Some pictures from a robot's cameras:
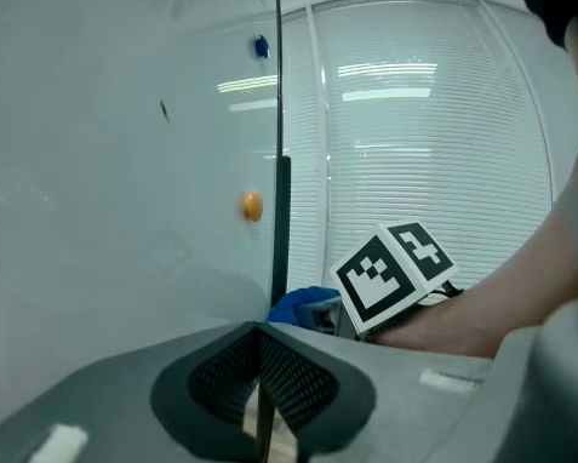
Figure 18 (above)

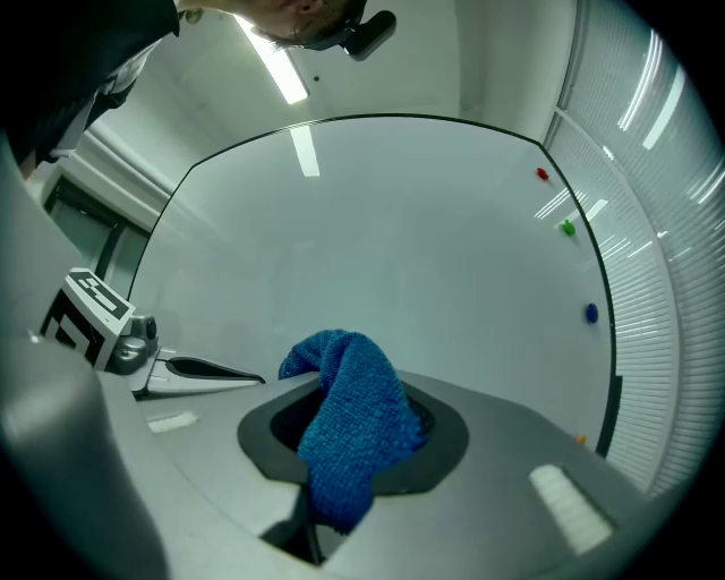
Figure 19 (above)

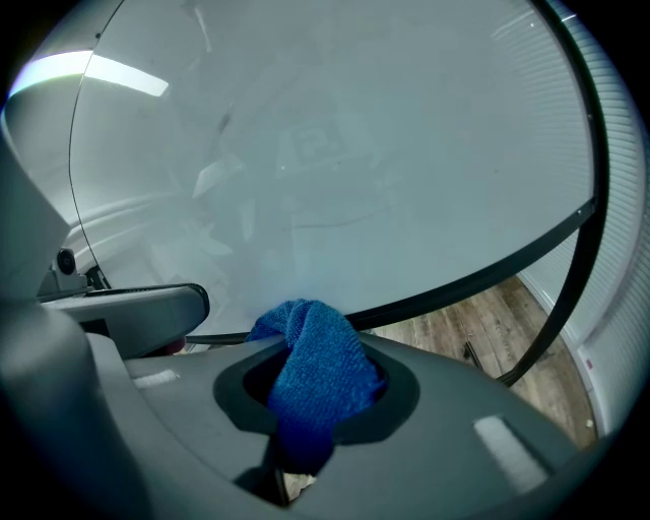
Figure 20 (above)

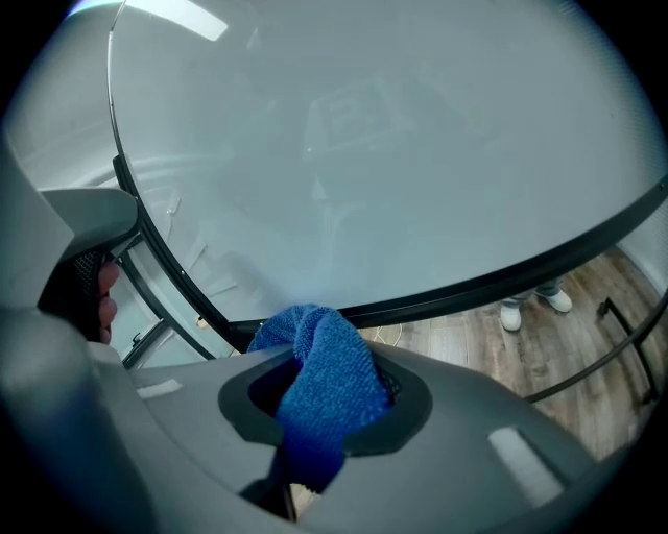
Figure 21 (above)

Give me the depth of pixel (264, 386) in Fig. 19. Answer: 6.9 cm
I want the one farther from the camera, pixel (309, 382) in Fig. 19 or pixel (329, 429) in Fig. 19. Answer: Pixel (309, 382) in Fig. 19
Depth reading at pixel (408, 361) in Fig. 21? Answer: 6.8 cm
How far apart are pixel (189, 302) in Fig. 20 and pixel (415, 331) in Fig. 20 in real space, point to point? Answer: 99.5 cm
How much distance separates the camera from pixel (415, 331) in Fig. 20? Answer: 75.7 cm
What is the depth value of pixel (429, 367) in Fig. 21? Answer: 6.0 cm
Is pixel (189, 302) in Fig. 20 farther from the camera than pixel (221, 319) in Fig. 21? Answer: No
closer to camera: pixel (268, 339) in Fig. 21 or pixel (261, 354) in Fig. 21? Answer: Pixel (261, 354) in Fig. 21
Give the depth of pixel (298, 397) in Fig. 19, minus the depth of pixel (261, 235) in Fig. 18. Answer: -17.3 cm
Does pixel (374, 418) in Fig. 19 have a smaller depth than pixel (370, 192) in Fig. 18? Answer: Yes
